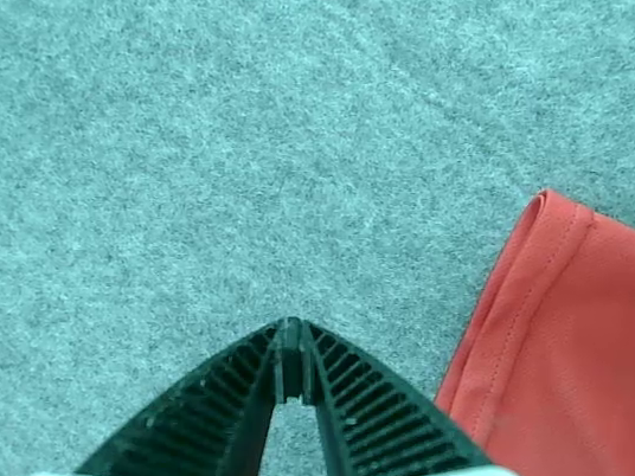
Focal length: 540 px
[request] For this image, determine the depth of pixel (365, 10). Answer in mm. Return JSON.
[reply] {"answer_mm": 206}
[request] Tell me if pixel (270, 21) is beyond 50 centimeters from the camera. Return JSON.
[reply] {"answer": false}
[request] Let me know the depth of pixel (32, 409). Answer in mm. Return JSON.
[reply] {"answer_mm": 224}
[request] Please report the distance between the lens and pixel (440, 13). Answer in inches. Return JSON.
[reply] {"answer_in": 8}
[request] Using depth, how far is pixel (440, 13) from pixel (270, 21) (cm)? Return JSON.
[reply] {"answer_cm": 6}
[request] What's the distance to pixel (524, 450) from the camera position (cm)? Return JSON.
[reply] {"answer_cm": 20}
